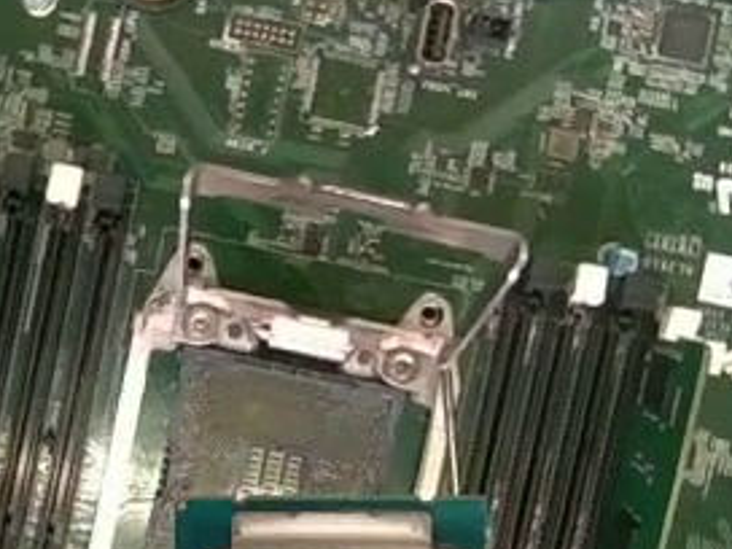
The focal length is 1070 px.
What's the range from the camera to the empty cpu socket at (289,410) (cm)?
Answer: 24.5 cm
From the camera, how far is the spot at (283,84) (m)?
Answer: 0.243 m
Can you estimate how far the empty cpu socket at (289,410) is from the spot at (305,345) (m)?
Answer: 0.016 m
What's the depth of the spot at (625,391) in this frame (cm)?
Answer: 24.9 cm
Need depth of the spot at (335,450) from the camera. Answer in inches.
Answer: 9.7 in
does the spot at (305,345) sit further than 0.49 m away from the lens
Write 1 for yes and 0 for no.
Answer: 0
